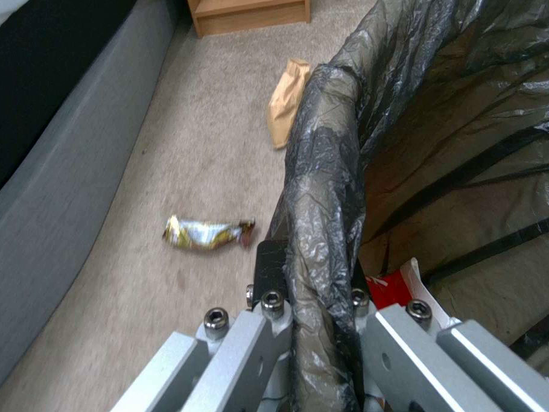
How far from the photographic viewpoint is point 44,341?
0.546 metres

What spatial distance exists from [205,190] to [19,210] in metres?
0.321

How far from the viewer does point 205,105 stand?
80.8cm

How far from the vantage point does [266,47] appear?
896 mm

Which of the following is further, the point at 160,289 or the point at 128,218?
the point at 128,218

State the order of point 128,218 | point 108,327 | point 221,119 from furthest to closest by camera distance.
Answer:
point 221,119 → point 128,218 → point 108,327

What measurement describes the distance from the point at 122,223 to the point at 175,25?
2.121 feet

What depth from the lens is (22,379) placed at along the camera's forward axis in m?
0.518

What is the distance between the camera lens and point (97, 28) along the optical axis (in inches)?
25.59

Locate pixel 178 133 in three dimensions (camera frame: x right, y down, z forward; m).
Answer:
(-0.250, -0.142, 0.770)

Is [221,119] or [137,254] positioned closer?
[137,254]

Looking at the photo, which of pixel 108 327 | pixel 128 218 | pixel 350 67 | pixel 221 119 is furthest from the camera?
pixel 221 119

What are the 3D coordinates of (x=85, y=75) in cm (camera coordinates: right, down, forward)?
(-40.5, -21.1, 63.3)

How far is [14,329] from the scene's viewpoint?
516 millimetres

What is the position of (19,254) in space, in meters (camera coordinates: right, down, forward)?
(-0.434, 0.062, 0.500)

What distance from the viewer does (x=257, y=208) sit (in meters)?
0.611

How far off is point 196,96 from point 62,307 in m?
0.501

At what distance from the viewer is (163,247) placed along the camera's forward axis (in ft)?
1.983

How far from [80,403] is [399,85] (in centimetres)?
58.2

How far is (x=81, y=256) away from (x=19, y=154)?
0.180m

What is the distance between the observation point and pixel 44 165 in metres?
0.525

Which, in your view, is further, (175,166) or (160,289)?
(175,166)

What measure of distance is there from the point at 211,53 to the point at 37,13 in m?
0.479
